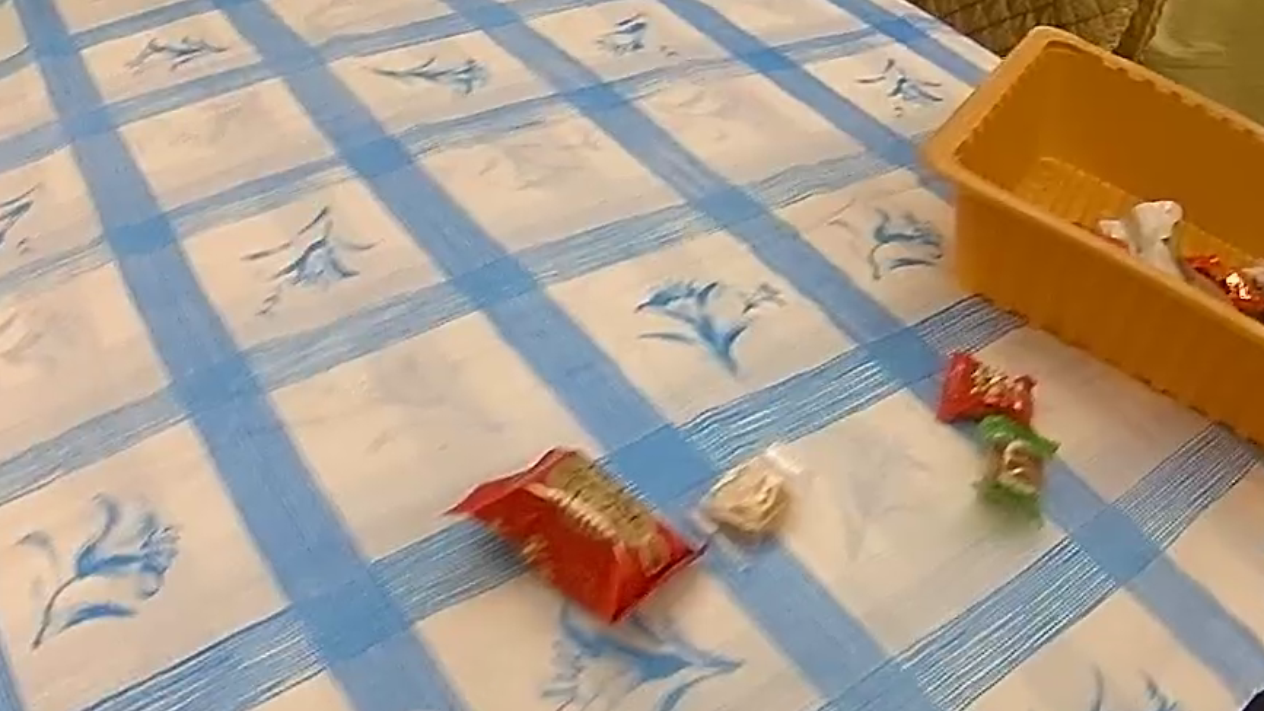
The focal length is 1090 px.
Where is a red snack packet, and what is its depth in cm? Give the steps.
Location: (562, 512)
Edges: (508, 476), (655, 585)
Apparent size = √((655 - 508)² + (585 - 476)²) = 183 px
Actual size ≈ 5.3 cm
Depth = focal length × actual size / apparent size = 1090 × 5.3 / 183 = 31.6 cm
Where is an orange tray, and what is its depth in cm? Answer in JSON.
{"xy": [1064, 136], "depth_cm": 54.8}
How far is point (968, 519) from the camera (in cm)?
37.1
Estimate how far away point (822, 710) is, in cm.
31.1
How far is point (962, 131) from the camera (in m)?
0.429
